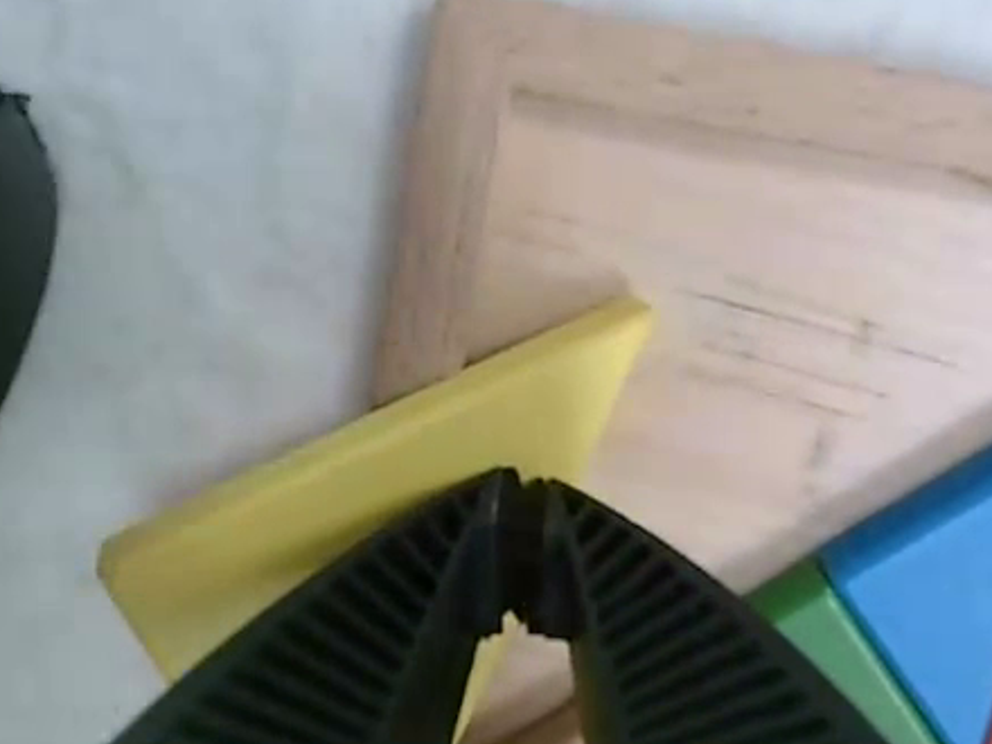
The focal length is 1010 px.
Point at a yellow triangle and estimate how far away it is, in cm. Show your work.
Location: (206, 564)
Opposite edges: (125, 616), (627, 371)
Size in pixels = √((627 - 125)² + (616 - 371)²) = 559 px
Physical size ≈ 6.3 cm
Distance from the camera = focal length · physical size / size in pixels = 1010 · 6.3 / 559 = 11.4 cm
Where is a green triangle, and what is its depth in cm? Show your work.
Location: (796, 603)
Opposite edges: (777, 577), (933, 733)
Size in pixels = √((933 - 777)² + (733 - 577)²) = 221 px
Physical size ≈ 2.9 cm
Distance from the camera = focal length · physical size / size in pixels = 1010 · 2.9 / 221 = 13.3 cm
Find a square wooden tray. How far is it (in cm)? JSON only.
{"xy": [887, 260], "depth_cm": 12.1}
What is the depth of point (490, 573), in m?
0.11
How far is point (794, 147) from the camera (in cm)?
11.7
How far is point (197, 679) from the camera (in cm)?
8.6
